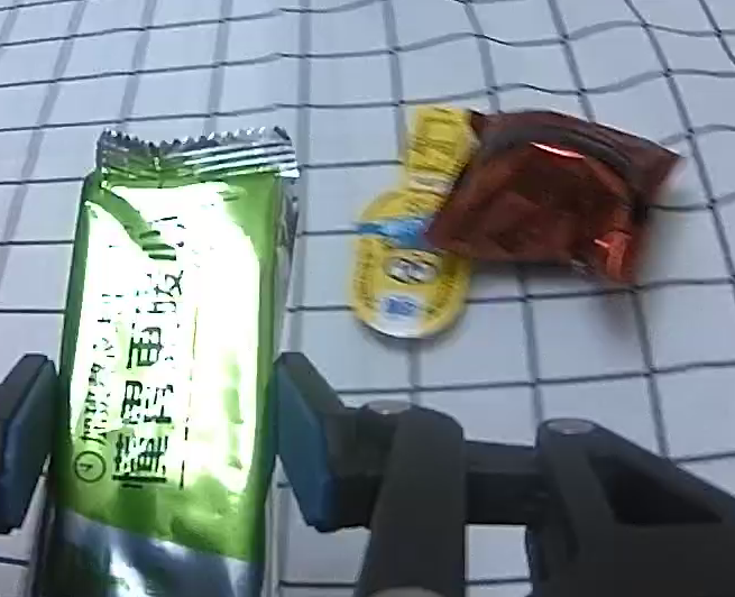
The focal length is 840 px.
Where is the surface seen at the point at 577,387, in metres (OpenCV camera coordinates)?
(0.082, 0.035, 0.316)

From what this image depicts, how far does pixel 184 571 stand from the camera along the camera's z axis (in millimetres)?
120

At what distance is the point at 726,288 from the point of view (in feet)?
1.091

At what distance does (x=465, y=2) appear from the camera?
0.439m

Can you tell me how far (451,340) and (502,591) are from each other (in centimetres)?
10.3

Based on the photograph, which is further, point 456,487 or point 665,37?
point 665,37

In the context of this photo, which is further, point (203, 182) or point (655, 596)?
point (203, 182)

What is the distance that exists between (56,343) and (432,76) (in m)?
0.222

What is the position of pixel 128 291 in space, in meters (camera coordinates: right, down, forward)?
(-0.041, -0.001, 0.140)

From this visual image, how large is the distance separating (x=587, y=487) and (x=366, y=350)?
0.247 meters

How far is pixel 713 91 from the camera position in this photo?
0.382m

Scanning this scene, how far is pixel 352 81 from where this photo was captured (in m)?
0.411

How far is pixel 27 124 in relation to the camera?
412 millimetres

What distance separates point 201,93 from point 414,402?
0.662ft

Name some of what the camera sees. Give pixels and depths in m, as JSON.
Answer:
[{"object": "brown wrapper", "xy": [549, 194], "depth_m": 0.311}]

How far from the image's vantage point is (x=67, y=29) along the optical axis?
1.487 feet

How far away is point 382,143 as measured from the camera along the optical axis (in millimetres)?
387

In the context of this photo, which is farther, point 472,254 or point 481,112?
point 481,112
